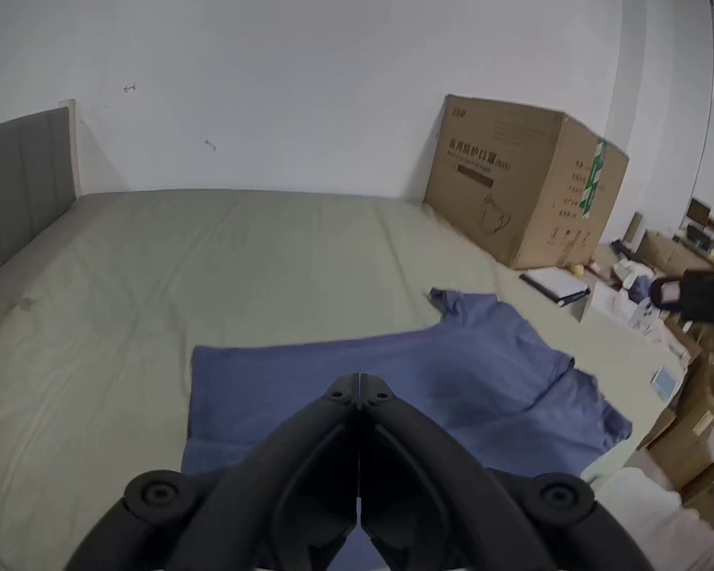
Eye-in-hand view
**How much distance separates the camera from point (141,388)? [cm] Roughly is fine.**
31cm, roughly.

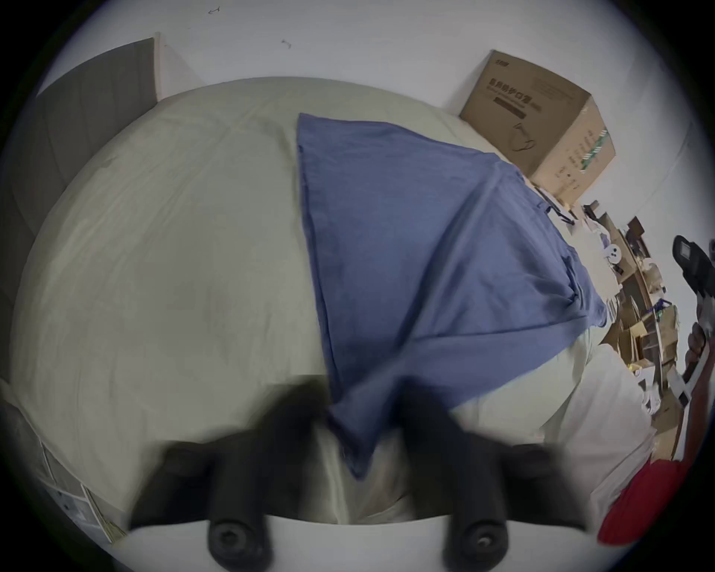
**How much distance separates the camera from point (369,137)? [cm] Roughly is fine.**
29cm, roughly.

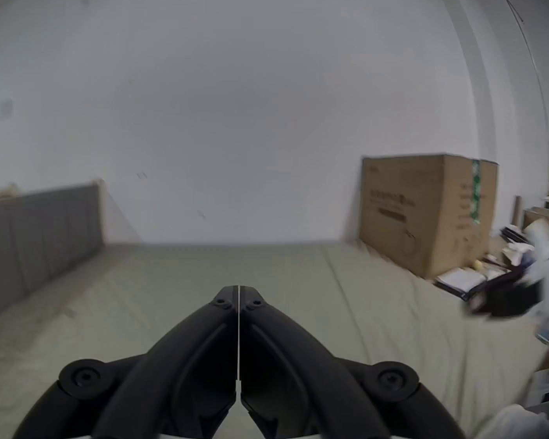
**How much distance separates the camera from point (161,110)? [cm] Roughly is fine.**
97cm, roughly.

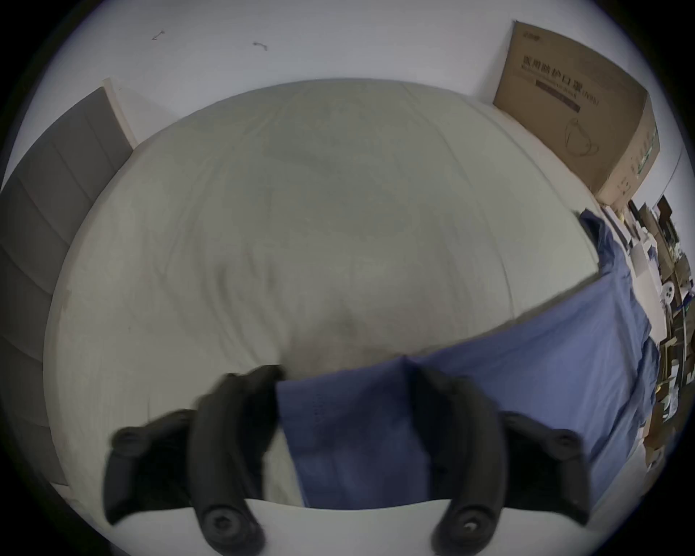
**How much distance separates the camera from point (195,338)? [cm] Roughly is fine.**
10cm, roughly.

